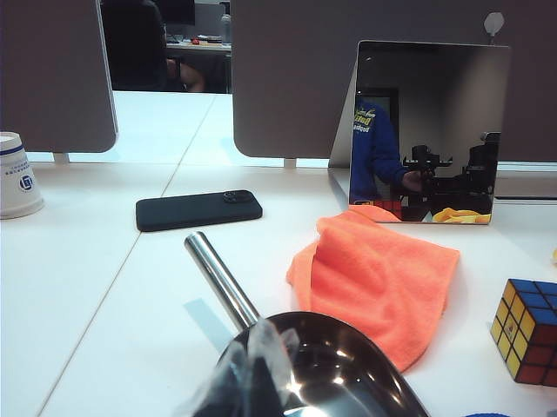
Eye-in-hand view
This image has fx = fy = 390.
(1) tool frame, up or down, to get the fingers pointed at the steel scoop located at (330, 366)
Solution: Down
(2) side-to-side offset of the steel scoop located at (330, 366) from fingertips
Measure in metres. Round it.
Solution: Right 0.04 metres
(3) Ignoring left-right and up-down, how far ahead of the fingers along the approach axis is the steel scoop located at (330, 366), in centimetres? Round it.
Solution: About 11 centimetres
